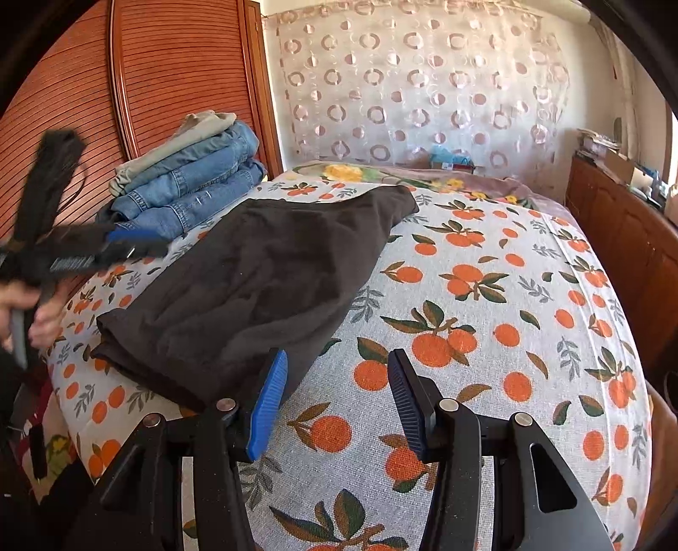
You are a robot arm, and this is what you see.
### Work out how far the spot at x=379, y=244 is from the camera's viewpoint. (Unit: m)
0.229

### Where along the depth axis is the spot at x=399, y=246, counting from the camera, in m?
0.243

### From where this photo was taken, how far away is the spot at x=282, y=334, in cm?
16.0

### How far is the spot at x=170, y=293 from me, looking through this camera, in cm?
20.5

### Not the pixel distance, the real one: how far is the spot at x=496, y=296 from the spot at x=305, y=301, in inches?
5.9

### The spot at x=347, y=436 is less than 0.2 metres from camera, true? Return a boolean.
true

